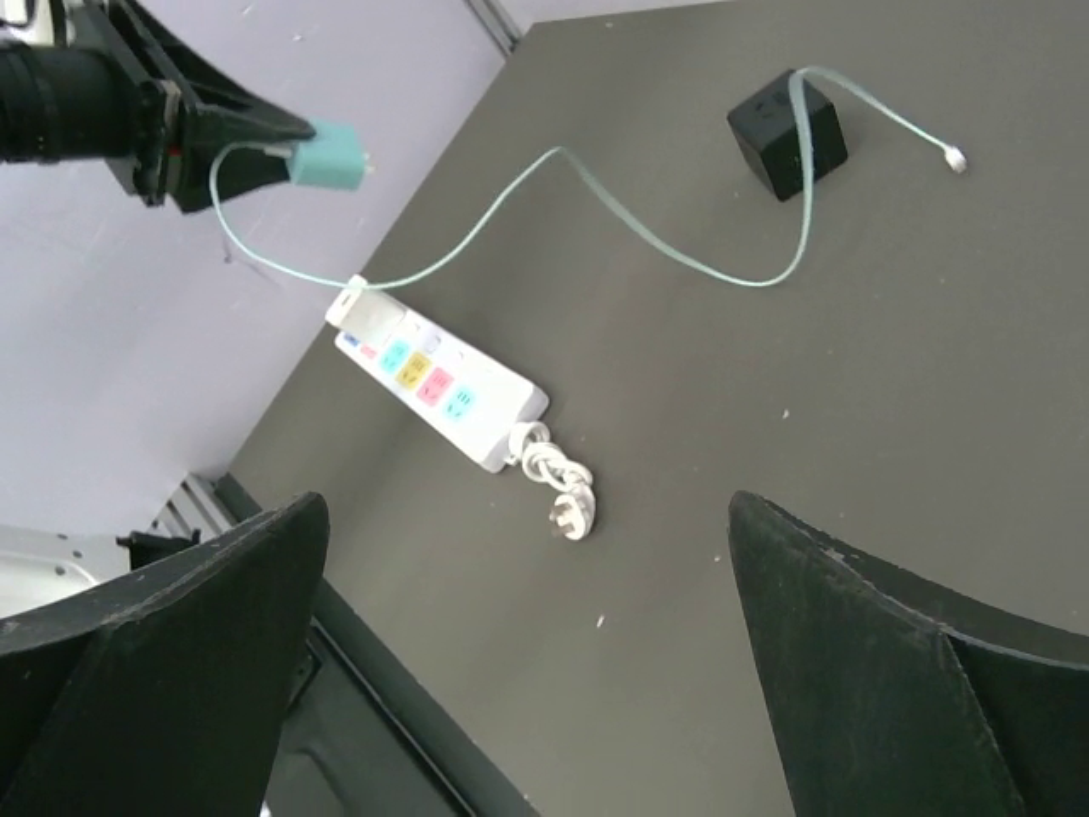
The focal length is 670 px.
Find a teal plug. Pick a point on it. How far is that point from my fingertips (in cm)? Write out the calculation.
Where the fingertips would meet: pixel (527, 504), depth: about 14.9 cm
Teal plug: pixel (330, 160), depth: about 42.9 cm
Ahead = object depth - fingertip depth = 42.9 - 14.9 = 28.0 cm
Right of the fingertips: about -13.4 cm
Down from the fingertips: about -18.4 cm
Total distance = sqrt(ahead^2 + right^2 + down^2) = sqrt(28.0^2 + (-13.4)^2 + (-18.4)^2) = 36.1 cm
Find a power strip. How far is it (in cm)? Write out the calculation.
Pixel: (467, 395)
Opposite edges: (407, 406), (455, 338)
Size in pixels = sqrt((455 - 407)^2 + (406 - 338)^2) = 83 px
Physical size: about 7.7 cm
Depth = focal length * physical size / size in pixels = 670 * 7.7 / 83 = 62.2 cm
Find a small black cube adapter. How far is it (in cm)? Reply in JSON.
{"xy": [761, 123], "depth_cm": 49.2}
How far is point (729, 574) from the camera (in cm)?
41.7
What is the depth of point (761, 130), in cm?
49.0
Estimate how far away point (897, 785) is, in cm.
8.0
